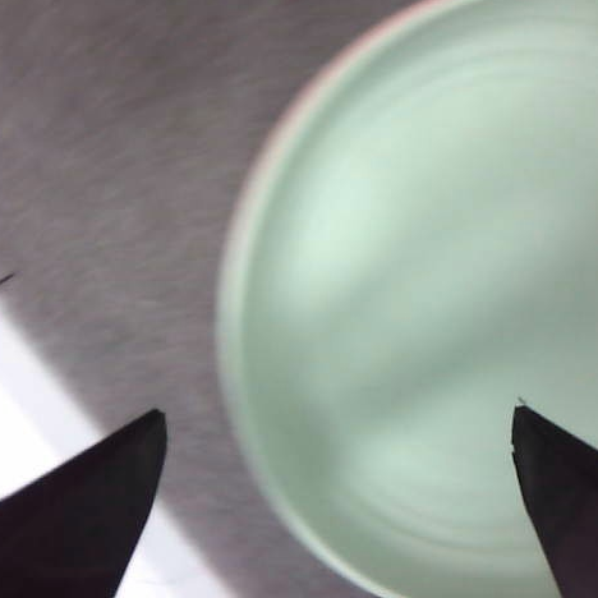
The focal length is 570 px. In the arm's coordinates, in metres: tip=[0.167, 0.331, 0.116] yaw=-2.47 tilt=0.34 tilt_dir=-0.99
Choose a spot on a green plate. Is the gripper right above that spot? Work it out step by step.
Green plate: pixel (487, 215)
Going straight down, the gripper lands at: (333, 365)
Gap right in the picture ≈ 0.054 m
Gap up in the picture ≈ 0.054 m
Picture right, in the arm's axes = (cos(yaw), sin(yaw)) = (cos(-2.47), sin(-2.47)) = (-0.783, -0.622)
Picture up, in the arm's axes = (-sin(yaw), cos(yaw)) = (0.622, -0.783)
Move = gap right × picture right + gap up × picture up = 0.054 × (-0.783, -0.622) + 0.054 × (0.622, -0.783) = (-0.009, -0.076) m
Target = tip + move = (0.167, 0.331) + (-0.009, -0.076) = (0.158, 0.255) m
Distance to move = √((-0.009)² + (-0.076)²) = 0.077 m
Lined up (within 0.02 m)? 0.077 ≥ 0.02, so no
